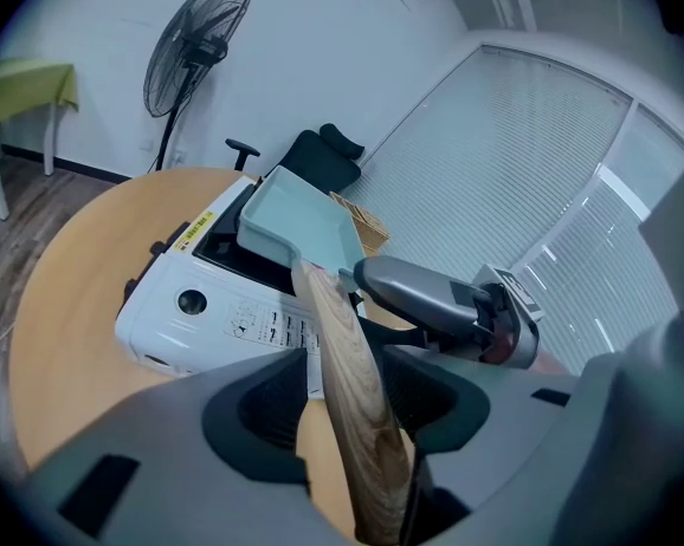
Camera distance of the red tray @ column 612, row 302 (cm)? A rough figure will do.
I can't see the red tray here.

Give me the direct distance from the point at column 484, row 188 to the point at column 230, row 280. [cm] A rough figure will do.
90 cm

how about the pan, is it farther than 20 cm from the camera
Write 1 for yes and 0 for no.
1

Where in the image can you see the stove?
column 206, row 314

